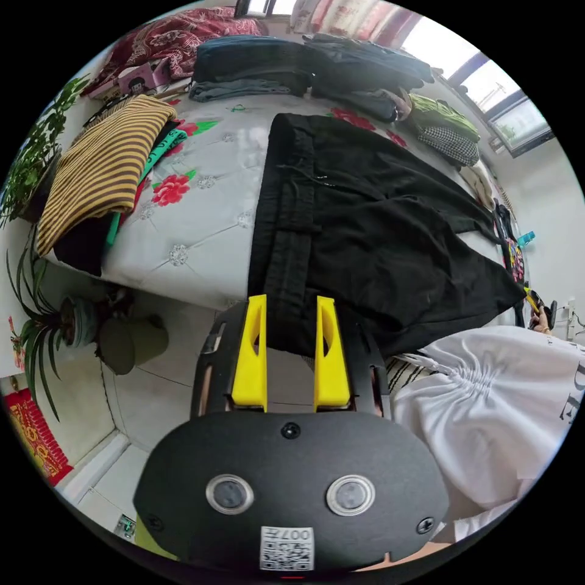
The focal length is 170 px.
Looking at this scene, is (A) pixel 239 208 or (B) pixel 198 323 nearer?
(A) pixel 239 208

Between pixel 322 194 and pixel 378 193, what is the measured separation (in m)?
0.154

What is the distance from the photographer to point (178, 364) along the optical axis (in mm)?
1090

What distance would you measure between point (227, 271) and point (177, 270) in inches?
4.02

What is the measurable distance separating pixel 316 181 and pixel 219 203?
0.206 m

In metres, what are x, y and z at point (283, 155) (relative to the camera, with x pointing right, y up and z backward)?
(-0.028, 0.306, -0.295)

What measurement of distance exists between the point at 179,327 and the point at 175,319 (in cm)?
7.4

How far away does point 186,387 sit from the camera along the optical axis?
1082 millimetres

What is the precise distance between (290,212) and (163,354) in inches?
57.45

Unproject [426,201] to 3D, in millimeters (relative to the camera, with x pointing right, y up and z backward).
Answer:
(366, 267, -347)

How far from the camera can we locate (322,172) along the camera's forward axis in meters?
0.319

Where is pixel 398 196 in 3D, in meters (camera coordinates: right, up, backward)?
(0.265, 0.259, -0.348)

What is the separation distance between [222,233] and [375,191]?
0.356 metres

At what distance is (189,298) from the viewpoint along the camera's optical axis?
0.993ft

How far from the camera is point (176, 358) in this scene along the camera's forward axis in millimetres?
1092

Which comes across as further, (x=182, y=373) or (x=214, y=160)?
(x=182, y=373)

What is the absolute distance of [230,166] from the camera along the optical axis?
30.8 centimetres

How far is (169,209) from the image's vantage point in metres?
0.270

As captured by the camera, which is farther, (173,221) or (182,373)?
(182,373)

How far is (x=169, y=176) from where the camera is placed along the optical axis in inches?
10.90

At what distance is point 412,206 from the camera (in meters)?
0.333
